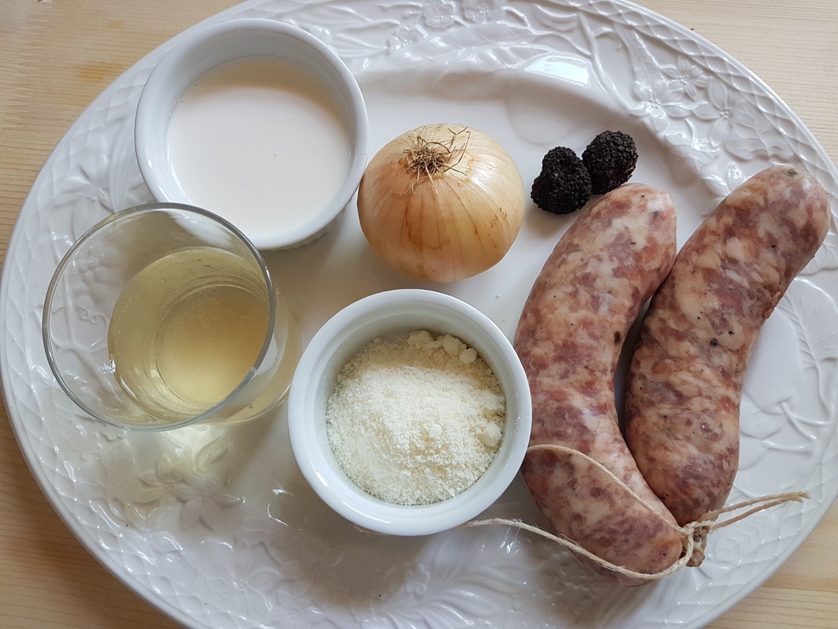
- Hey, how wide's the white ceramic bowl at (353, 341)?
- Approx. 8.3 centimeters
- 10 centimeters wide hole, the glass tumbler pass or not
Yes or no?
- Yes
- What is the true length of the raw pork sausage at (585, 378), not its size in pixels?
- Approx. 13.5 centimeters
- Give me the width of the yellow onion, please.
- Approx. 6.0 centimeters
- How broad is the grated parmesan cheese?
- Approx. 6.1 centimeters
